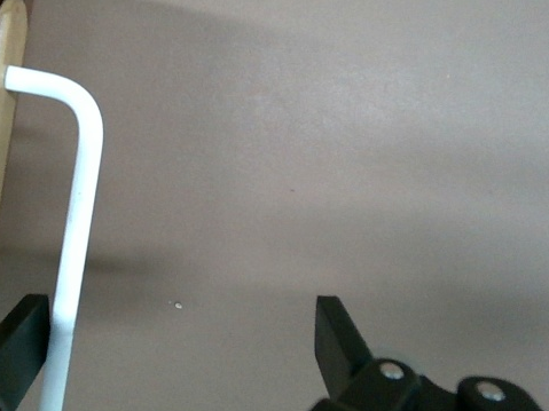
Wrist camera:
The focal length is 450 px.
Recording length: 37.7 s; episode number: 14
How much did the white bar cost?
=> The photo can't show that.
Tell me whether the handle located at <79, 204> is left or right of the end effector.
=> left
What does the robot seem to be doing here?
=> It seems to be reaching for or gripping a curved white bar.
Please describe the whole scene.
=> A curved white bar comes from a piece of light wood in the upper left and runs down to the bottom edge. Black gripper parts show along the bottom, with silver screws on the right one. Behind them is a plain greyish surface with soft shadows.
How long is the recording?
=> 37.7 s
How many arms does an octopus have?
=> Eight
